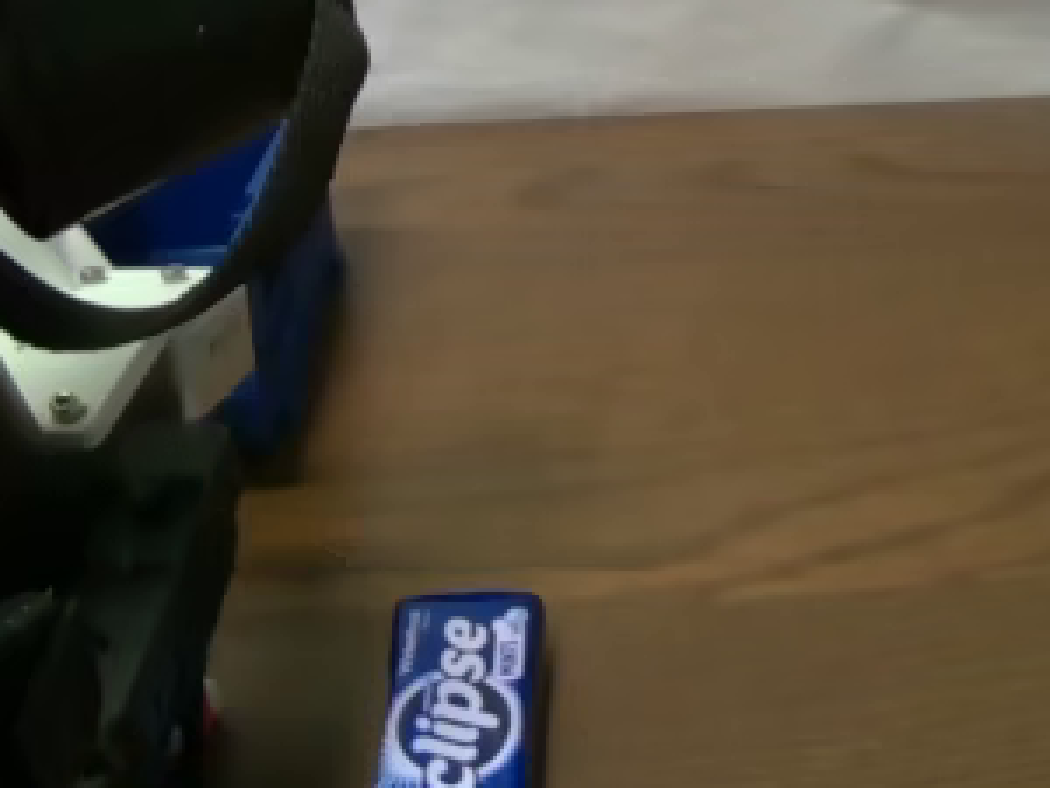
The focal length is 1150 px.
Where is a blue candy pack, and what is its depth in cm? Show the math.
Position in the image: (460, 747)
Opposite edges: (385, 732), (535, 735)
Size in pixels = √((535 - 385)² + (735 - 732)²) = 150 px
Real size ≈ 3.4 cm
Depth = focal length · real size / size in pixels = 1150 · 3.4 / 150 = 26.1 cm
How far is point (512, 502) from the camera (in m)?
0.365
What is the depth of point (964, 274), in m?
0.481
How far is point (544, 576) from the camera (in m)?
0.336
